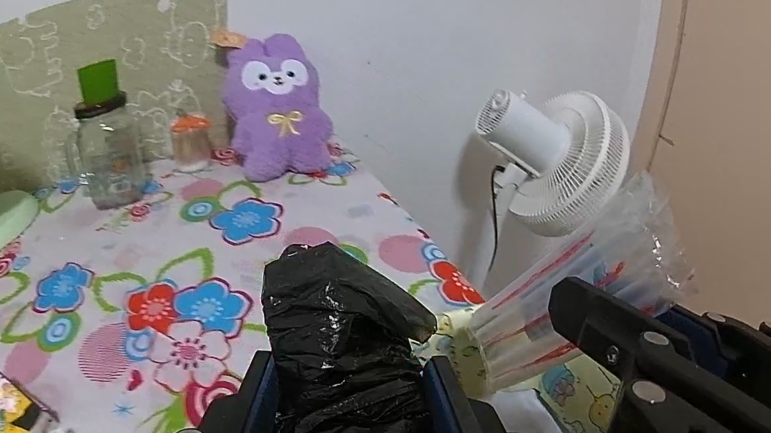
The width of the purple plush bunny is 11.9 cm.
